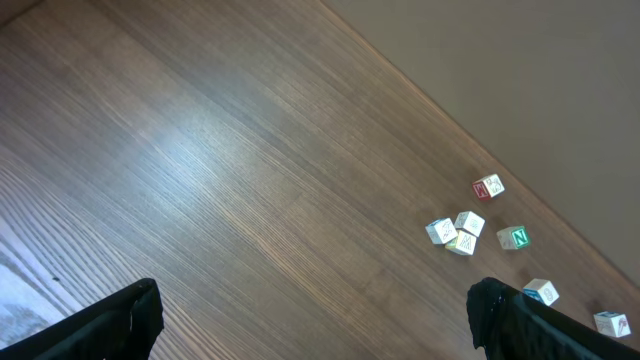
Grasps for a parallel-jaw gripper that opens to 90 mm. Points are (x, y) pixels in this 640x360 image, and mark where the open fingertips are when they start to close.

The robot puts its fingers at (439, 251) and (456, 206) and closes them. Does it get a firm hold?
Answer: Yes

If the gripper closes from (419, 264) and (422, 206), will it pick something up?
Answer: No

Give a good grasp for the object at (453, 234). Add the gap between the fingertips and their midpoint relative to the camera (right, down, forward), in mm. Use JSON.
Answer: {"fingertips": [[446, 214], [456, 262]], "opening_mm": 75, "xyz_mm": [207, 91, 514]}

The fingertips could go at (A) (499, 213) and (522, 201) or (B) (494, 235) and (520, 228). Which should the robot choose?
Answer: B

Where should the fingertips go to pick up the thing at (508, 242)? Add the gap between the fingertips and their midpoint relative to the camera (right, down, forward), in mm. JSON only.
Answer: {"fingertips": [[504, 219], [520, 253]], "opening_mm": 60, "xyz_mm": [318, 92, 537]}

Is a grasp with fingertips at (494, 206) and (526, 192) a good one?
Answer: No

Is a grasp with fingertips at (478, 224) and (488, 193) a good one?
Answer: No

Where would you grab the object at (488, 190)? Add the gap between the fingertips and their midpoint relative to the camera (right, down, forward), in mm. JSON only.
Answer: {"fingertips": [[478, 173], [484, 204]], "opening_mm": 54, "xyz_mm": [270, 14, 545]}

